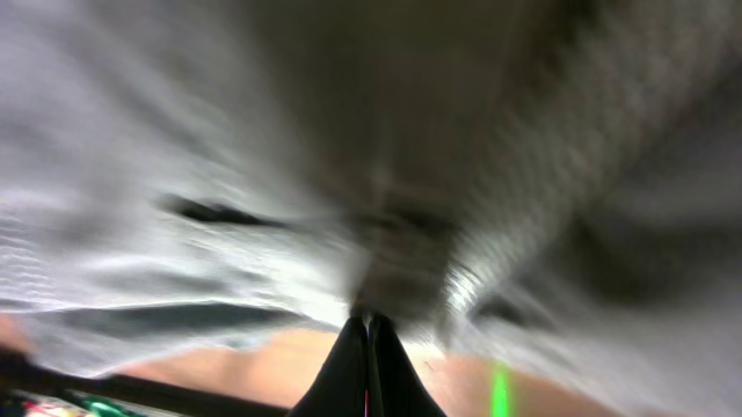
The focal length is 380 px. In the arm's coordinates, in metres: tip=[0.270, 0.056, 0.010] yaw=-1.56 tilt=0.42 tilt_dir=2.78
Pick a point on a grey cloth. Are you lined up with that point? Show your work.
Grey cloth: pixel (506, 126)
Going straight down, the gripper lands at: (377, 282)
Error right in the image ≈ 0.021 m
Error up in the image ≈ 0.056 m
Image right, in the arm's axes = (cos(yaw), sin(yaw)) = (cos(-1.56), sin(-1.56)) = (0.011, -1.000)
Image up, in the arm's axes = (-sin(yaw), cos(yaw)) = (1.000, 0.011)
Move = error right × image right + error up × image up = 0.021 × (0.011, -1.000) + 0.056 × (1.000, 0.011) = (0.056, -0.020) m
New position = tip + move = (0.270, 0.056) + (0.056, -0.020) = (0.326, 0.036) m
Length of the move = √(0.056² + (-0.020)²) = 0.059 m
Lined up (within 0.02 m)? 0.059 ≥ 0.02, so no
